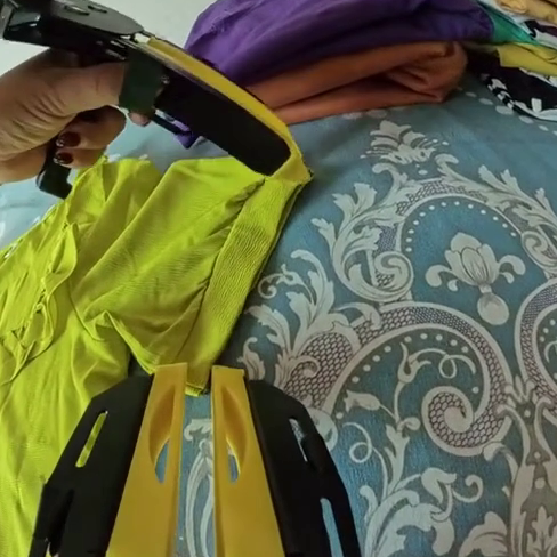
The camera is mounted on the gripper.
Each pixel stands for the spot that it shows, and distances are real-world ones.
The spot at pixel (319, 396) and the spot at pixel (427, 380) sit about 7 centimeters from each other.
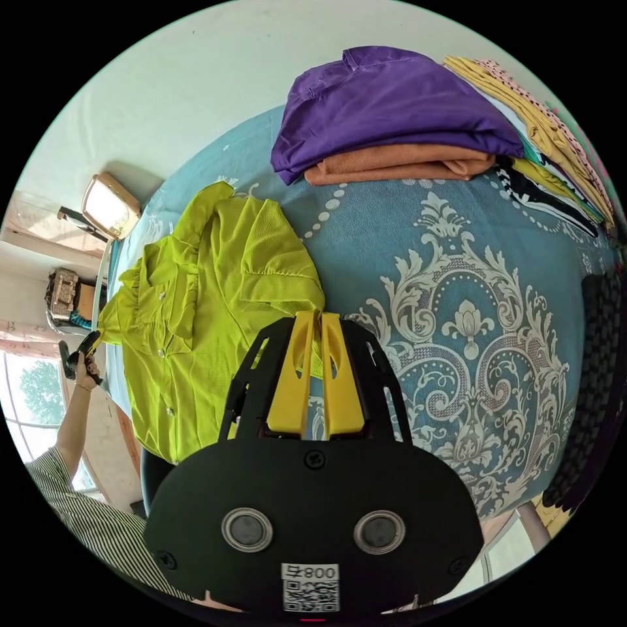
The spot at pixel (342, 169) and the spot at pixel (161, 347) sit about 57 centimeters from each other.
